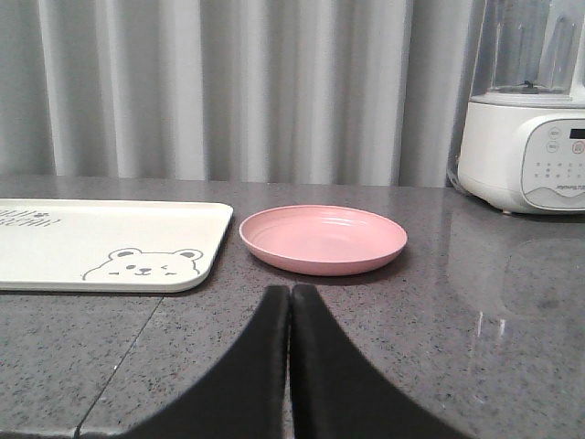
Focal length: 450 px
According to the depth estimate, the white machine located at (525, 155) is 64 cm from the camera.
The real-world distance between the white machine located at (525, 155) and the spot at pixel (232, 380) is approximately 67 cm.
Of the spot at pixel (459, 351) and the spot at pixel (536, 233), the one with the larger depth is the spot at pixel (536, 233).
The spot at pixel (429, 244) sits 58 cm from the camera.
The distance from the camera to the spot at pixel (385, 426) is 6 cm.
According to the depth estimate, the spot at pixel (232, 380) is 7 cm from the camera.
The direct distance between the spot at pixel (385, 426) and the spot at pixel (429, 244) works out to 54 cm.
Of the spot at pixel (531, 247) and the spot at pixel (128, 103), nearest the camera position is the spot at pixel (531, 247).
